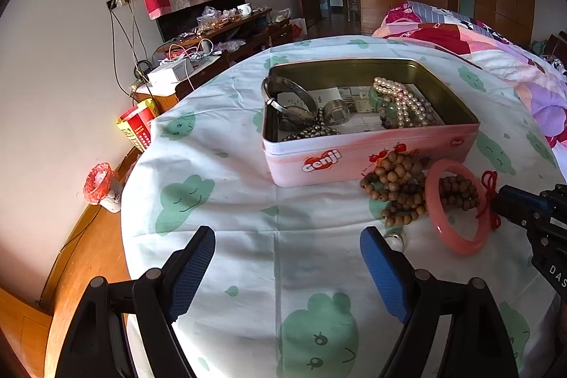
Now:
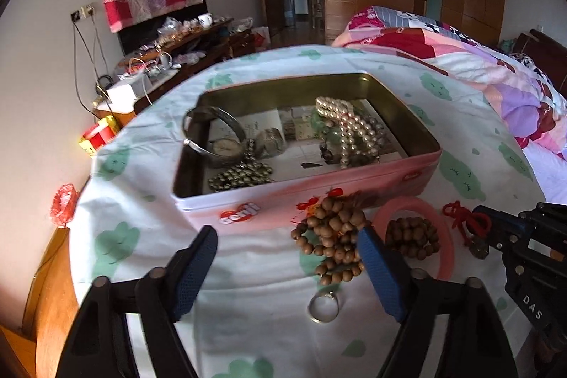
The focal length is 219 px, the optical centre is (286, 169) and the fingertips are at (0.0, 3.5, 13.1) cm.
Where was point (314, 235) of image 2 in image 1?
[380, 184]
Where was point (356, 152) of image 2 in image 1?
[409, 124]
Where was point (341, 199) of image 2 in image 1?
[403, 155]
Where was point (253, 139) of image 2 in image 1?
[322, 108]
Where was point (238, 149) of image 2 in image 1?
[308, 116]
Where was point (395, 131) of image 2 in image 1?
[439, 111]
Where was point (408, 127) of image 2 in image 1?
[451, 108]
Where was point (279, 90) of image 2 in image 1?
[338, 70]
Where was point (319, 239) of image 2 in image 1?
[385, 186]
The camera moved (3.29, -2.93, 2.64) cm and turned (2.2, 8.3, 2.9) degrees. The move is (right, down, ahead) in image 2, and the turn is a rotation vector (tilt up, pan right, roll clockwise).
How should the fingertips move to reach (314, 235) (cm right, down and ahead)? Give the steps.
In image 1: (380, 184)
Lens distortion: small
With the camera's turn undone = (380, 184) rotated by (-2.2, -8.3, -2.9) degrees = (345, 188)
Shift in y = 188 − 235 = -47 px
Pixels from centre = 188 − 169 = 19 px
Depth = (focal length × move down − pixels from centre × move ahead) ÷ shift = (219 × (-2.93) − 19 × 2.64) ÷ (-47) = (-641.67 − 50.16) ÷ (-47) = -691.83 ÷ (-47) = 14.7 cm
Right of the camera = (x − centre x) × depth ÷ focal length = (314 − 286) × 14.7 ÷ 219 = 1.9 cm
Down from the camera = (y − centre y) × depth ÷ focal length = (235 − 169) × 14.7 ÷ 219 = 4.4 cm
From the fingertips = (right, down, depth) − fingertips = (1.9, 4.4, 14.7) − (0.0, 3.5, 13.1) = (1.9, 0.9, 1.6) cm
Is that point where the fingertips would close? maybe
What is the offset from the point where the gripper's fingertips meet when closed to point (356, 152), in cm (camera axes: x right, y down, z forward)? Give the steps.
In image 1: (409, 124)
Lens distortion: too large to triangulate
Estimated depth ≈ 18.7 cm
Right of the camera ≈ 6.1 cm
Down from the camera ≈ -1.6 cm
From the fingertips = (right, down, depth) − fingertips = (6.1, -1.6, 18.7) − (0.0, 3.5, 13.1) = (6.1, -5.1, 5.6) cm
Is that point where the fingertips would close? no
